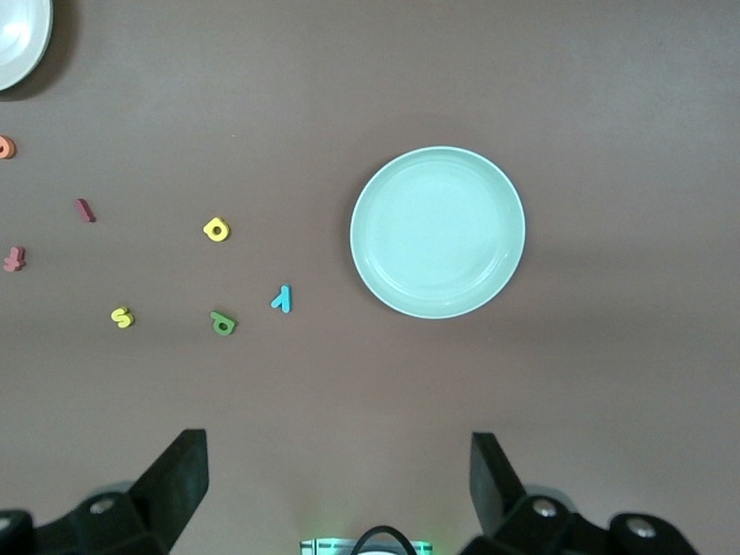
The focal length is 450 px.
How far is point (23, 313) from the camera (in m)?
0.572
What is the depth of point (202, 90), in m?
0.492
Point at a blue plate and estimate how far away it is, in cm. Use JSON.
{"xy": [437, 219], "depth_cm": 52.5}
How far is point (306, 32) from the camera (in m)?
0.475
